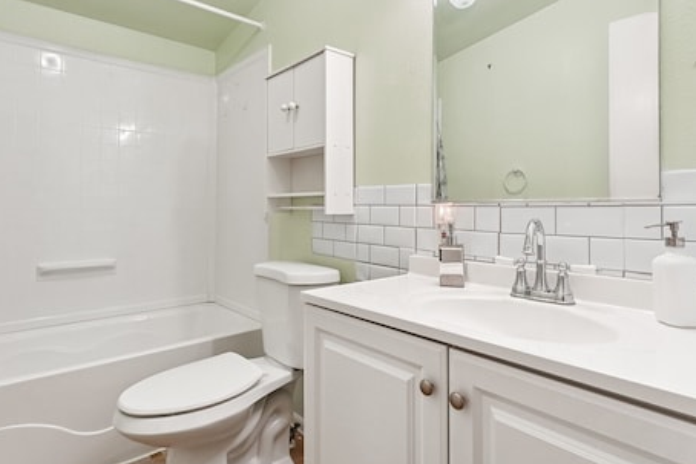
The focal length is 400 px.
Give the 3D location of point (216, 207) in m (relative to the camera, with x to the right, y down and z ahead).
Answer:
(-0.89, -0.17, 2.68)

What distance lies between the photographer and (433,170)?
131 centimetres

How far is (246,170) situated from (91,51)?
1.11 metres

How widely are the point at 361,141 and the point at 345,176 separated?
0.15m

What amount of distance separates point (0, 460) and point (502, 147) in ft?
6.52

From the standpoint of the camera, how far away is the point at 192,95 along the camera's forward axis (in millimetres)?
2582

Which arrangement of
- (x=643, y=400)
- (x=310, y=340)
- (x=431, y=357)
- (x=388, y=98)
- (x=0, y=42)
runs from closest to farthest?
1. (x=643, y=400)
2. (x=431, y=357)
3. (x=310, y=340)
4. (x=388, y=98)
5. (x=0, y=42)

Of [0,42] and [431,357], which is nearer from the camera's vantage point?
[431,357]

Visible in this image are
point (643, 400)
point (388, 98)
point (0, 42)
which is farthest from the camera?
point (0, 42)

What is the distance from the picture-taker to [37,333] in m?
2.09

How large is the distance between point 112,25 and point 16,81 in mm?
627

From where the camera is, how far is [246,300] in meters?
2.37

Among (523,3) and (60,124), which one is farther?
(60,124)

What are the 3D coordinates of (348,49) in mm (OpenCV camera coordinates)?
(3, -751, 1592)

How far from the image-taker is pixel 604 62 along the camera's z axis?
94cm

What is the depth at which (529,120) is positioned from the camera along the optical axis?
109 cm

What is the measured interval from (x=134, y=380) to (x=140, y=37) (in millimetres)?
2017

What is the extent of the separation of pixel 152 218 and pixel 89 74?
89cm

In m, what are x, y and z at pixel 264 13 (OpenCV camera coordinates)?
(-0.46, -1.20, 2.11)

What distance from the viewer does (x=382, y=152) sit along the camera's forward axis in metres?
1.48

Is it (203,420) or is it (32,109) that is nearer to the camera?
(203,420)

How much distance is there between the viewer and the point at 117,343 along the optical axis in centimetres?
223

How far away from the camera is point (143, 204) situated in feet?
8.00
